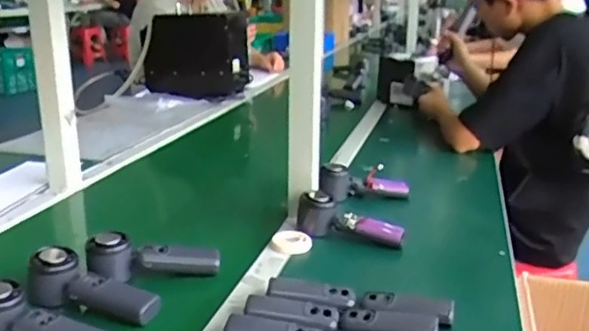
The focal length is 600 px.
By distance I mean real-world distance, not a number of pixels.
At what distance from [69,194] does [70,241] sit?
9.1 centimetres

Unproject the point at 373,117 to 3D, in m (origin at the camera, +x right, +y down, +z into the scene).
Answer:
(0.243, -0.147, 1.836)

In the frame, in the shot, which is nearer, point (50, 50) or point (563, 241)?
point (50, 50)

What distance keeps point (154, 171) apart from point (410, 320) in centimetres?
117.2

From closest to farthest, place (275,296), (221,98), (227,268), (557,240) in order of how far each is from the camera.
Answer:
(275,296)
(227,268)
(557,240)
(221,98)

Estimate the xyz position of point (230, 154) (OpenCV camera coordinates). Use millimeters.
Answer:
(-202, -35, 1890)

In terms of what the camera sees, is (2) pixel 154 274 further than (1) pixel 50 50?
No

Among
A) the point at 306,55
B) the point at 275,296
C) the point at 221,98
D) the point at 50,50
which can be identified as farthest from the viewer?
the point at 221,98

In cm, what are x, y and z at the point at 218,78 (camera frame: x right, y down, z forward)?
(-22.4, -25.7, 175.9)

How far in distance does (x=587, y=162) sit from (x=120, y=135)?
104.7 cm

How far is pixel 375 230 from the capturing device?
859 millimetres

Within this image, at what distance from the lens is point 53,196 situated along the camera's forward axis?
1.022 metres

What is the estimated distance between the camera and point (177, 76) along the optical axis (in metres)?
1.776

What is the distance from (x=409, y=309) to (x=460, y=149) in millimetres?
753

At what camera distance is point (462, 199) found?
1088mm

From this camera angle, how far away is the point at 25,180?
109.1cm

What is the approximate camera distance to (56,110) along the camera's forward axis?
3.301ft

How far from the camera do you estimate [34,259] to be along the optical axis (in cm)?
68.8

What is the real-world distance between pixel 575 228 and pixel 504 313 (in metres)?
0.759

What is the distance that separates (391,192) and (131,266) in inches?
18.35

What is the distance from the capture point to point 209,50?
5.540ft

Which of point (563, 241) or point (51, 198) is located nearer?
point (51, 198)

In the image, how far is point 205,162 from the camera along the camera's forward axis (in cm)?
183.9
